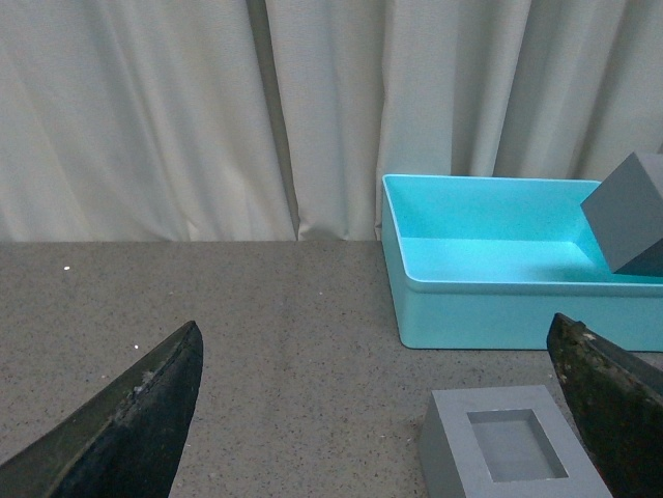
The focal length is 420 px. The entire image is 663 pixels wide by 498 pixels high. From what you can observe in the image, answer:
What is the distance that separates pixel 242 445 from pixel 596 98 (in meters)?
0.622

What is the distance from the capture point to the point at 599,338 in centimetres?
8.8

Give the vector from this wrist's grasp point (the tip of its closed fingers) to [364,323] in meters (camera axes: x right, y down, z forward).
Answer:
(0.028, 0.060, 0.377)

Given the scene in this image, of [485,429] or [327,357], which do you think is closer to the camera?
[485,429]

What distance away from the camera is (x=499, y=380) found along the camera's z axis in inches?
16.33

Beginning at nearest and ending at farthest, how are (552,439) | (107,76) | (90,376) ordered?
(552,439)
(90,376)
(107,76)

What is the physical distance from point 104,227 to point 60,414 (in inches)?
11.84

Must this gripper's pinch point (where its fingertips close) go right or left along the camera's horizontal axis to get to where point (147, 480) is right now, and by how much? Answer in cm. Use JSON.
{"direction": "left", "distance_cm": 4.4}

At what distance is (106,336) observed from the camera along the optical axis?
1.485ft

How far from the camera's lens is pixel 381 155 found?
555mm

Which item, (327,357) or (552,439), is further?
(327,357)

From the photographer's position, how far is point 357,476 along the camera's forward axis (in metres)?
0.332

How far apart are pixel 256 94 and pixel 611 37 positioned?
0.447m

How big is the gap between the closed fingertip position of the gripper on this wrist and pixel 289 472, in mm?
285

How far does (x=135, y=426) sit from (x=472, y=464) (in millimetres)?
252

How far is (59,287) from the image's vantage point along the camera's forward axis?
519mm

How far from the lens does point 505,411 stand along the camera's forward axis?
0.297 m

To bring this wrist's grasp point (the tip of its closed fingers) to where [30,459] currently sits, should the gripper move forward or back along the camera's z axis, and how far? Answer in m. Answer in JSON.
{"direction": "back", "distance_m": 0.042}

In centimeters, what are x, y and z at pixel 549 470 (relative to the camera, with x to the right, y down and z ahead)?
(14.7, 14.4, 27.5)

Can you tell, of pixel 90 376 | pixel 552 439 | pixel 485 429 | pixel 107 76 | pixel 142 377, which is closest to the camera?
pixel 142 377

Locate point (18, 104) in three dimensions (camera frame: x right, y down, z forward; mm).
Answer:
(-377, -181, 493)

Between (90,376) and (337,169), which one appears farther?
(337,169)

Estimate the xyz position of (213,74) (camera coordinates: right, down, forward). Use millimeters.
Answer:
(-139, -215, 488)

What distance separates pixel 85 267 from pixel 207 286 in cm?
17.8

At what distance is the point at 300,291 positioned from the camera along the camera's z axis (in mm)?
525

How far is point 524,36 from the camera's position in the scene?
498 mm

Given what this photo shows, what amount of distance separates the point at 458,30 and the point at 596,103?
0.249 metres
